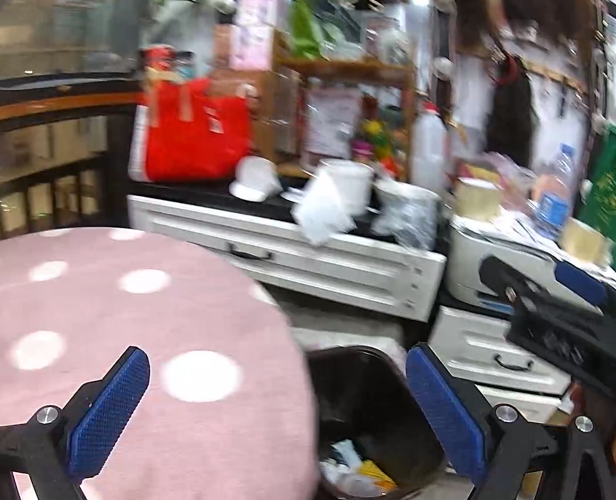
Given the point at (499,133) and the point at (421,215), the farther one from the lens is the point at (499,133).
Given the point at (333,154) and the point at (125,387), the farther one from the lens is the point at (333,154).
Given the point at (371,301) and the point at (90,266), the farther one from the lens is the point at (371,301).
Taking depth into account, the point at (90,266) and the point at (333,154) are 60.3 cm apart.
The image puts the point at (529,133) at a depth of 68.4 cm.
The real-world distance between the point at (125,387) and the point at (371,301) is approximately 59.1 cm.
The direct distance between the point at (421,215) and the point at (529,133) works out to 51.1 cm.
